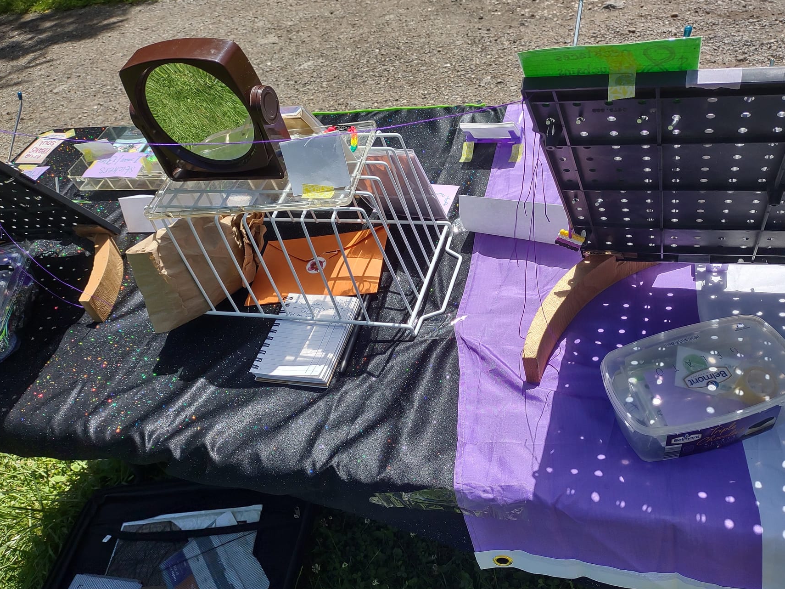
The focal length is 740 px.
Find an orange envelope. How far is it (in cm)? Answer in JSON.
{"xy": [327, 260], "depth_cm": 94.7}
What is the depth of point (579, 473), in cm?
70.3
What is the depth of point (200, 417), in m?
0.830
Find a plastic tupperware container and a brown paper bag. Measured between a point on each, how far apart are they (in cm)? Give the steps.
Plastic tupperware container: pixel (703, 385), depth ≈ 68.7 cm
Brown paper bag: pixel (176, 277), depth ≈ 87.3 cm
Offset in the image plane ≈ 55.9 cm
Depth offset = 87.3 - 68.7 = 18.6 cm
Straight-line distance = √(offset in the image plane² + depth offset²) = √(55.9² + 18.6²) = 58.9 cm
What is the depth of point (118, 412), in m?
0.848
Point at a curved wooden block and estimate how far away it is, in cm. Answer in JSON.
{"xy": [569, 306], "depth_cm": 80.8}
